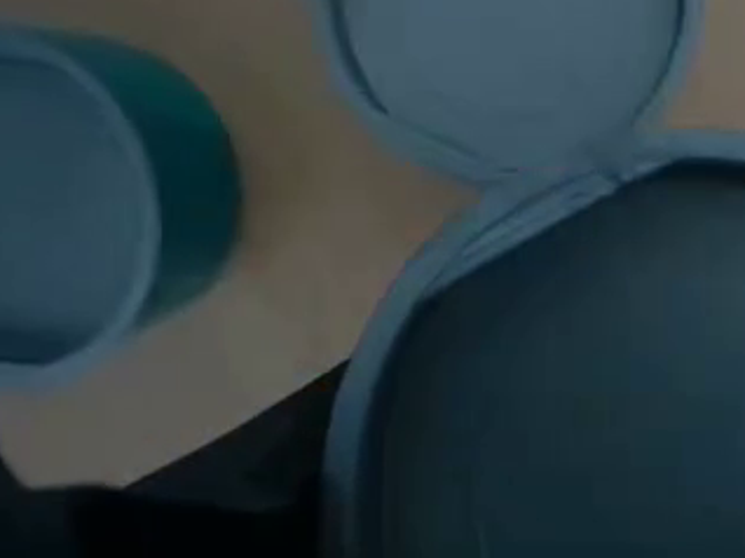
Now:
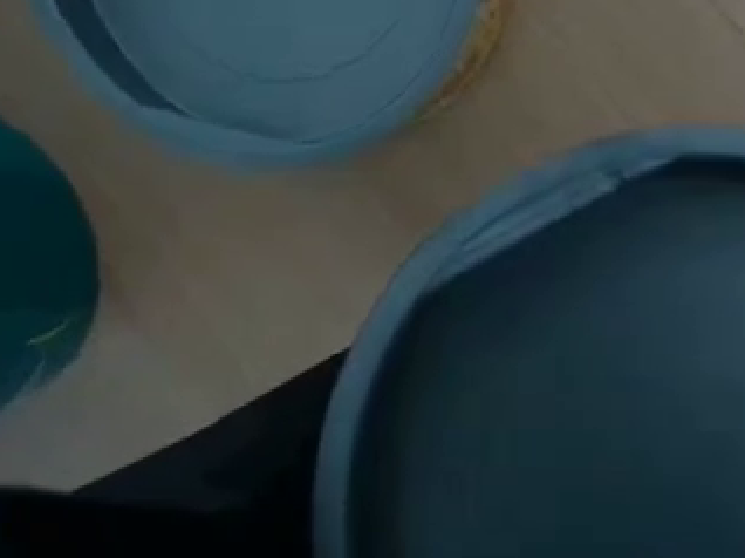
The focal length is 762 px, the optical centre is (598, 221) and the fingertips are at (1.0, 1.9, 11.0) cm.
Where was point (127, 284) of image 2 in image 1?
[268, 240]
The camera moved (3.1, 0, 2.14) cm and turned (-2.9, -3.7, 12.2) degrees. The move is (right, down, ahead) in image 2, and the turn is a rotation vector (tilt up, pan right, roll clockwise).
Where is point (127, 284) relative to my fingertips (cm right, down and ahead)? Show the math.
Match in image 1: (268, 240)
Lens distortion: small
Corrected for the turn = (268, 240) rotated by (2.9, 3.7, -12.2) degrees = (332, 264)
Parallax in x = 332 - 127 = 205 px
Pixels from centre = 332 - 598 = -266 px
Depth = (focal length · move right - pixels from centre · move ahead) / parallax = (762 · 3.1 - (-266) · 2.14) / 205 = (2362.2 - (-569.24)) / 205 = 2931.44 / 205 = 14.3 cm
Right of the camera = (x - centre x) · depth / focal length = (127 - 598) · 14.3 / 762 = -8.8 cm
Down from the camera = (y - centre y) · depth / focal length = (284 - 221) · 14.3 / 762 = 1.2 cm
From the fingertips = (right, down, depth) - fingertips = (-8.8, 1.2, 14.3) - (1.0, 1.9, 11.0) = (-9.8, -0.7, 3.3) cm
If I closed now, would that point be between the fingertips? no
